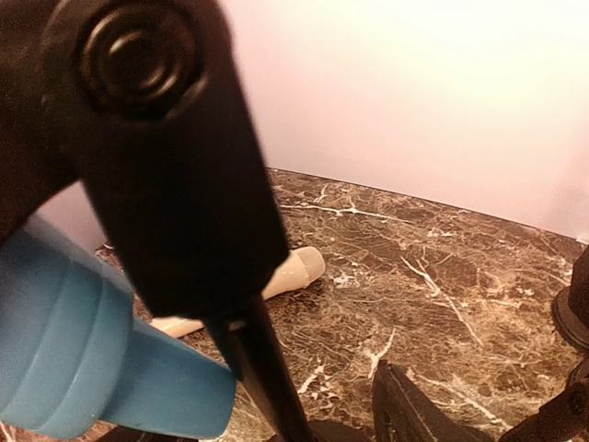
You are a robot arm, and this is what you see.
<question>Determine whether the beige microphone is within 0.5 metres of the end-effector fingertips.</question>
<answer>yes</answer>
